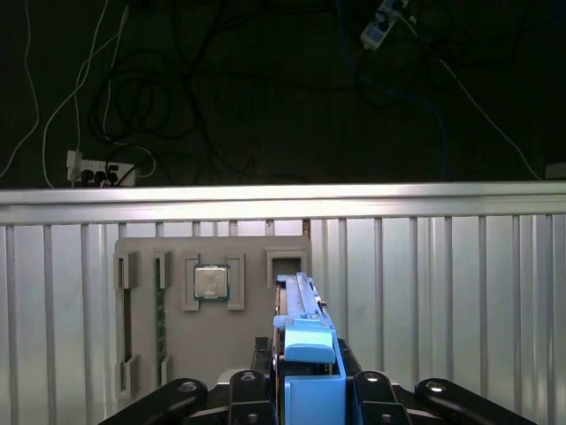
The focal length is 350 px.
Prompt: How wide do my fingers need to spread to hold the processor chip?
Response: 3 cm

